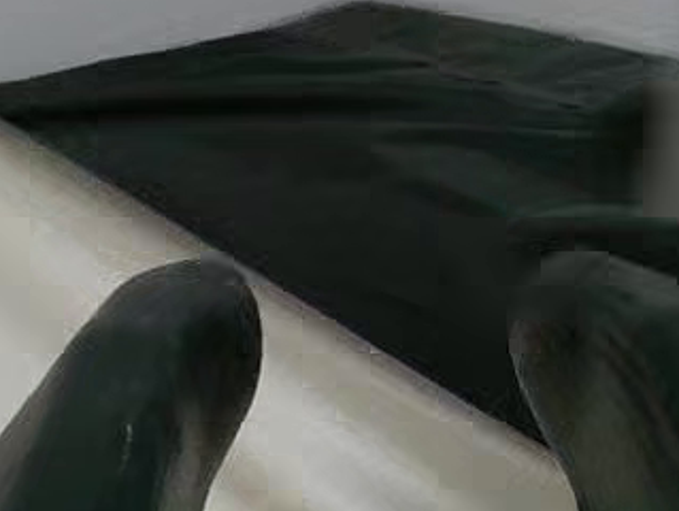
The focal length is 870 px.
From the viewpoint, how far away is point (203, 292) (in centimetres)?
8.6

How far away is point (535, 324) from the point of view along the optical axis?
3.75 inches

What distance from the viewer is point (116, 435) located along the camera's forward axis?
6.2 cm

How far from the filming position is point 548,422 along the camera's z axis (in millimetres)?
95

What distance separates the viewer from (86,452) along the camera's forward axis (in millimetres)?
60

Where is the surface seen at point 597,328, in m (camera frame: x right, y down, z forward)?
(0.023, 0.007, 0.079)

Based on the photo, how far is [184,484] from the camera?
69mm

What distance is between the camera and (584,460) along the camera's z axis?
84mm

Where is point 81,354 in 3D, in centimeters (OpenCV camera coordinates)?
(-2.1, 0.8, 7.1)

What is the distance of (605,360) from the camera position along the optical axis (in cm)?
7.7

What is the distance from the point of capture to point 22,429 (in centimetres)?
6.4
